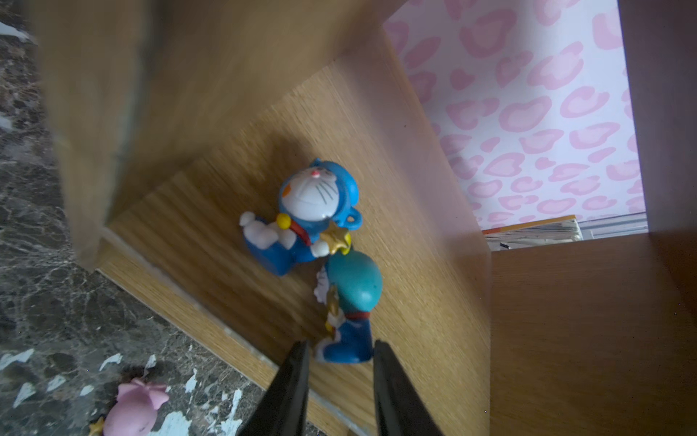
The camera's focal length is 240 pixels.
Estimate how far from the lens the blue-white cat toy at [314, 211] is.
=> 8.7 cm
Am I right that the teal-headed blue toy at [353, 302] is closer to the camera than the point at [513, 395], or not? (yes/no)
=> yes
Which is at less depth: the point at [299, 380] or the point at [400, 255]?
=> the point at [299, 380]
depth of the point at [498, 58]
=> 35.8 cm
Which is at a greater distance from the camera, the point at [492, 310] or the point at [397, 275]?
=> the point at [492, 310]
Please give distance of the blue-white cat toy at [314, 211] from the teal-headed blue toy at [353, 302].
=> 3.7 cm
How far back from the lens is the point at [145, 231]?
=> 7.1 cm
